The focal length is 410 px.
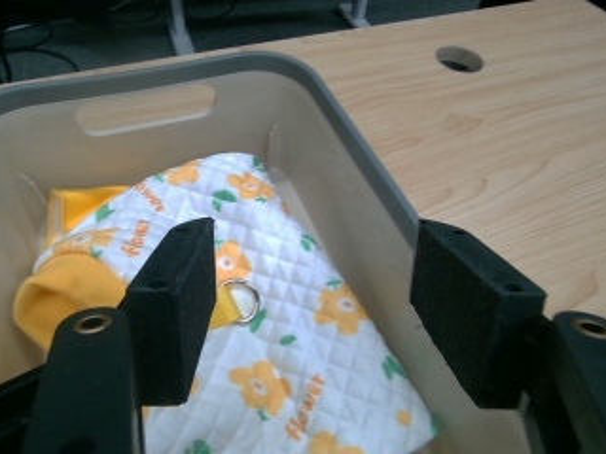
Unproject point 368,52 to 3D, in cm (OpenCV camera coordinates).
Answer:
(6.7, -18.0, 42.8)

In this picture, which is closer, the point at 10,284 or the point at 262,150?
the point at 10,284

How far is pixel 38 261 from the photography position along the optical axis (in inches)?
7.52

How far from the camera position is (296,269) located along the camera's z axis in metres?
0.222

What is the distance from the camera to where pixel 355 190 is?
0.219m

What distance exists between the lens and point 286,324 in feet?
0.685

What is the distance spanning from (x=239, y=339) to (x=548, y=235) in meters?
0.234

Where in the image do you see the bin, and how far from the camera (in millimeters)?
(347, 178), 224 millimeters

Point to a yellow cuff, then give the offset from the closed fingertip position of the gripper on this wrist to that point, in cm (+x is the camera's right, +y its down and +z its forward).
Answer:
[57,292], offset (-11.4, 2.2, 6.7)

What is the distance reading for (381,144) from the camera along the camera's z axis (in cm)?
34.5

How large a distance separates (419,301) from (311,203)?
17.8cm

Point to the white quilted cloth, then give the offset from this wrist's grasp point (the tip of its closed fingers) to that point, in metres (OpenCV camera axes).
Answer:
[290,349], offset (-0.008, 0.052, 0.087)

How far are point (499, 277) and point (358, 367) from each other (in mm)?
133

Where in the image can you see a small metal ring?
(241, 301)

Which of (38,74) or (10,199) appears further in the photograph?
(38,74)

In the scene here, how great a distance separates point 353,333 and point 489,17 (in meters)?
0.462

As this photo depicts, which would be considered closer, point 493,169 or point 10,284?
point 10,284

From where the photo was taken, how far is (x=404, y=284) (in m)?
0.195

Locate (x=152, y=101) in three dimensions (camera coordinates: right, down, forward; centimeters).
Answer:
(-9.0, -7.5, 23.8)

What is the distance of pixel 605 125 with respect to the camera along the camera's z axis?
39.1 cm

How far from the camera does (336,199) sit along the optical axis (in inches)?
9.47
